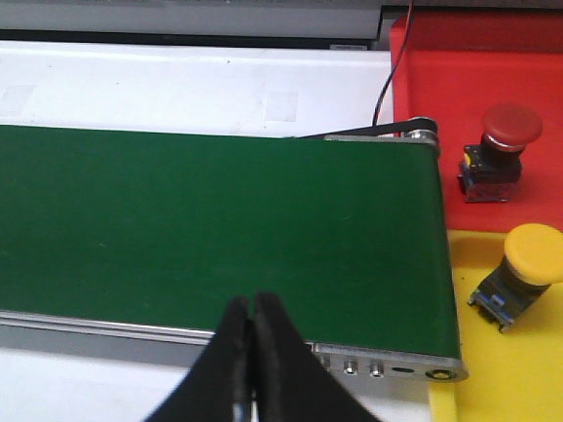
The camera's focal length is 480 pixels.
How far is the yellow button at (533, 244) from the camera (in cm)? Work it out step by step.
Real size ~ 3.6 cm
Edge pixels: (533, 223), (533, 284)
Size in pixels = 284 - 223 = 61 px
Depth = focal length * real size / size in pixels = 480 * 3.6 / 61 = 28.3 cm
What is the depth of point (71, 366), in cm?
33.6
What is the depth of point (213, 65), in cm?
51.3
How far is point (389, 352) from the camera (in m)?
0.253
